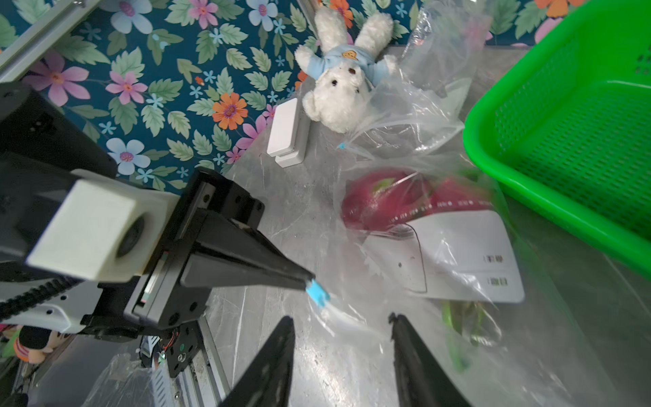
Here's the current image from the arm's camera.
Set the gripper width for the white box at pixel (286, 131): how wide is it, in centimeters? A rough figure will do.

Approximately 9 centimeters

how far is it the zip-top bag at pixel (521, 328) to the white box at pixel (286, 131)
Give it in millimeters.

Approximately 490 millimeters

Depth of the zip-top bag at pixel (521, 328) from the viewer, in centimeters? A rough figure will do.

Approximately 23 centimeters

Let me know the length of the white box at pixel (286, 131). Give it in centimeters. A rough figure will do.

Approximately 16 centimeters

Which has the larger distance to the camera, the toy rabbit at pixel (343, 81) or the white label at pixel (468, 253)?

The toy rabbit

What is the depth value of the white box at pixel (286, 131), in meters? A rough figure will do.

Approximately 0.52 meters

